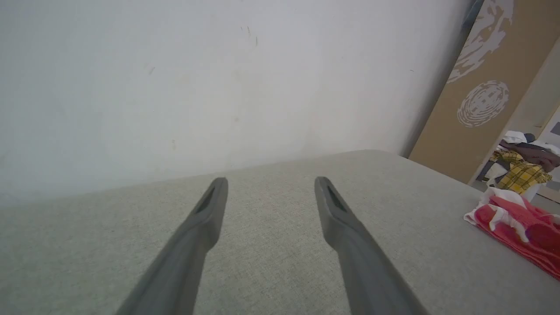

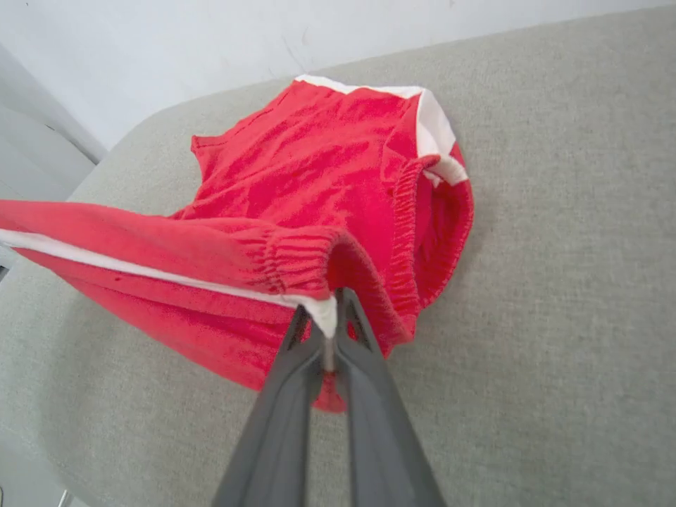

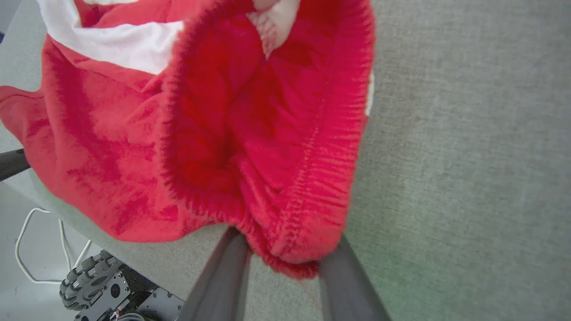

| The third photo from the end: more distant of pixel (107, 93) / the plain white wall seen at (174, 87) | The plain white wall seen at (174, 87). |
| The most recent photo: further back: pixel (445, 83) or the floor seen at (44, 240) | The floor seen at (44, 240). |
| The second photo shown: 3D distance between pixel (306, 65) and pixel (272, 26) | 0.080 meters. |
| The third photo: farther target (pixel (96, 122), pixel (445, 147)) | Pixel (96, 122). |
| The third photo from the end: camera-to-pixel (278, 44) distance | 0.435 meters. |
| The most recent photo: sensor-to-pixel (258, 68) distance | 0.107 meters. |
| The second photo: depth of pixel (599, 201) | 0.183 meters. |
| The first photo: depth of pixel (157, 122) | 0.373 meters. |
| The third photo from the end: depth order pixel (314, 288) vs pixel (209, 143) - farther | Pixel (209, 143). |
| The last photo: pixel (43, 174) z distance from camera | 0.150 meters. |
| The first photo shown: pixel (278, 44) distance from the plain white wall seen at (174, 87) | 0.219 meters. |
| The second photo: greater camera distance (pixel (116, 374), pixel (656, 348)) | Pixel (116, 374). |
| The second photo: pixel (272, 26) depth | 0.561 meters. |
